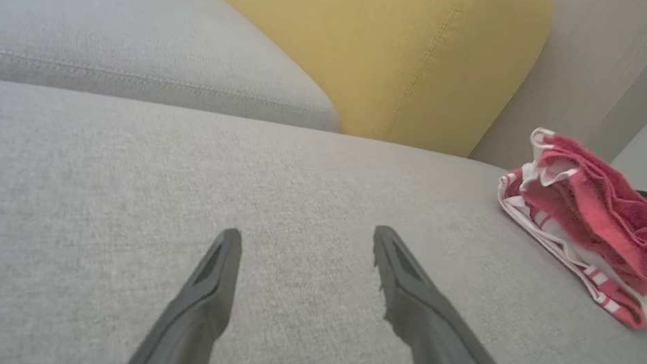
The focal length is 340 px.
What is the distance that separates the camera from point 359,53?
2.163ft

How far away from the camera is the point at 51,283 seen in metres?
0.110

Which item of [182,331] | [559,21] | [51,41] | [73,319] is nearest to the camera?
[182,331]

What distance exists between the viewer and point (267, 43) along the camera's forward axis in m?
0.734

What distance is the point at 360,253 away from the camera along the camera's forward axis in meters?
0.193

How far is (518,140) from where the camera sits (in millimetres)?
728

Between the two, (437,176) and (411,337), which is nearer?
(411,337)

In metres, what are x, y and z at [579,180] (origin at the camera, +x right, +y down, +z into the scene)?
(0.205, -0.001, 0.275)

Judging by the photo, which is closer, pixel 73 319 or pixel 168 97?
pixel 73 319

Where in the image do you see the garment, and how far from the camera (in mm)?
(593,222), 268 mm

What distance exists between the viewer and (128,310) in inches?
4.46

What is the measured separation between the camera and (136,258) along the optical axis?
0.132m

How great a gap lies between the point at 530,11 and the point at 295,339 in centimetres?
68.1

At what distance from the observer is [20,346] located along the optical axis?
9.0cm

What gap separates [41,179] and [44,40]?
32.1cm

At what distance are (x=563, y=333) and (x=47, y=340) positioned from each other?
271 mm

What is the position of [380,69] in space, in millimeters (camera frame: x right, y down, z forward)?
(100, -198, 617)

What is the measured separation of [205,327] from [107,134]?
18.0cm

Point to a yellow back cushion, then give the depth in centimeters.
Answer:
(380,37), 61.9 centimeters

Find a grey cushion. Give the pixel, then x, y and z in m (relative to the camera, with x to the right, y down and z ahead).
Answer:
[126, 50], at (-0.246, -0.165, 0.415)
